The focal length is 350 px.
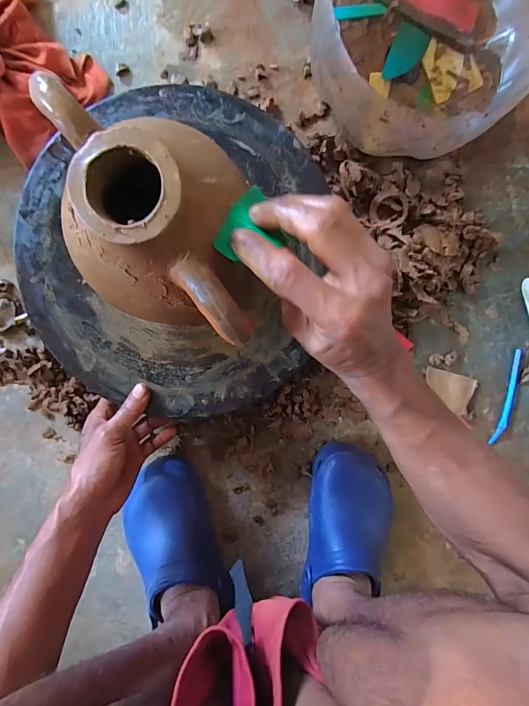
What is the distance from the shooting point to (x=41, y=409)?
477mm

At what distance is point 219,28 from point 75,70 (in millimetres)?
184

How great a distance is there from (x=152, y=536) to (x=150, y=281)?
1.143 feet

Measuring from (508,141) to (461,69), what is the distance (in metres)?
0.114

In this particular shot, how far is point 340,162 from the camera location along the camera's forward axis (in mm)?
456

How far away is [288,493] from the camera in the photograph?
507mm

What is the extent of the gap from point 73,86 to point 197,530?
577mm

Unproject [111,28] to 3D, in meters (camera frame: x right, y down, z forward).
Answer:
(-0.188, -0.398, 0.433)

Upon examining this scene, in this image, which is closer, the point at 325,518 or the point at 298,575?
the point at 325,518

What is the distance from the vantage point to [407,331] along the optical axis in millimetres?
481

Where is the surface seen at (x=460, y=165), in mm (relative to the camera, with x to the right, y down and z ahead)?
(259, -247, 466)

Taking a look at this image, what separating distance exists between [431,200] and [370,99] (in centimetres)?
17.2

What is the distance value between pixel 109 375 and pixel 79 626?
391mm

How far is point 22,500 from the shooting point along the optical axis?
490 millimetres

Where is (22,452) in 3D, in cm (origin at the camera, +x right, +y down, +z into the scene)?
(-33.1, 13.7, 48.4)

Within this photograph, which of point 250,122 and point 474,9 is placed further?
point 474,9

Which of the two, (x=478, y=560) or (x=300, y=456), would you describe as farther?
(x=300, y=456)

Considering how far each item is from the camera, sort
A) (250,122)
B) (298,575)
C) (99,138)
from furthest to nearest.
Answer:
(298,575), (250,122), (99,138)

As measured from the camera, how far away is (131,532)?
454mm

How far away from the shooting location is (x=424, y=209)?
17.71 inches

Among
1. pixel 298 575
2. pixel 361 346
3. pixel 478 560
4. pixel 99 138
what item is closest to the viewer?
pixel 99 138

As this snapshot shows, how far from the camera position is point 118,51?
0.435 meters

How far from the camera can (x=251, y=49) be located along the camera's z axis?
0.443 meters
